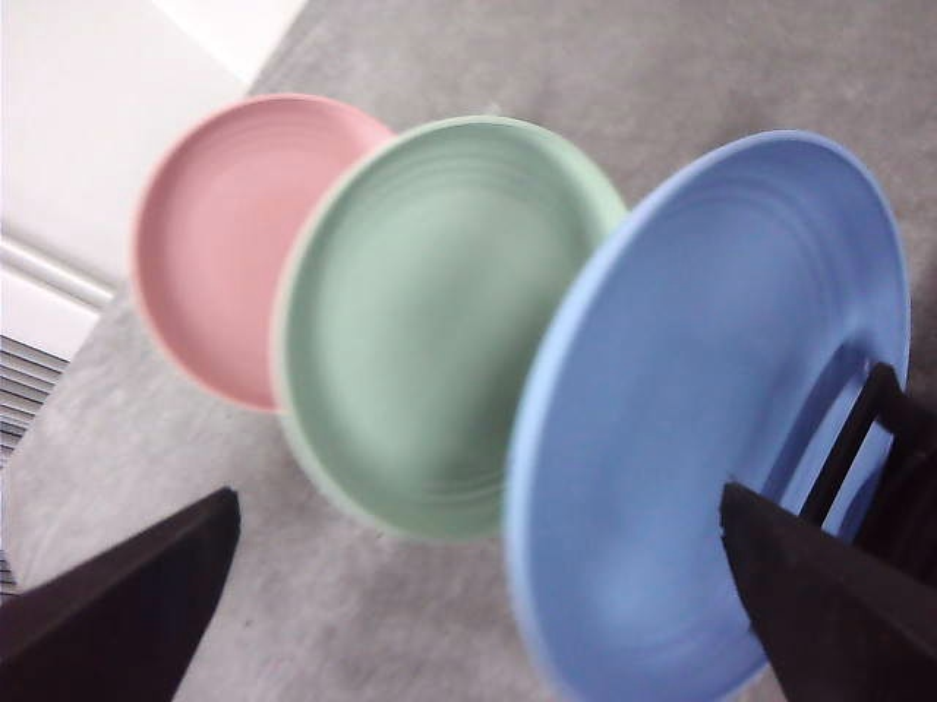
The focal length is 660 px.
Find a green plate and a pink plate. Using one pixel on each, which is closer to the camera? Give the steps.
Green plate: pixel (439, 321), depth ≈ 31.8 cm
Pink plate: pixel (234, 240), depth ≈ 42.0 cm
Compare the depths: 31.8 < 42.0
Closer to the camera: green plate
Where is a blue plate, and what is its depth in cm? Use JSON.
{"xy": [718, 411], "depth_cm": 23.8}
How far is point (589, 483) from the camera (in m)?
0.199
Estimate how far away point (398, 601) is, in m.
0.395
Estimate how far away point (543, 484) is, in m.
0.177
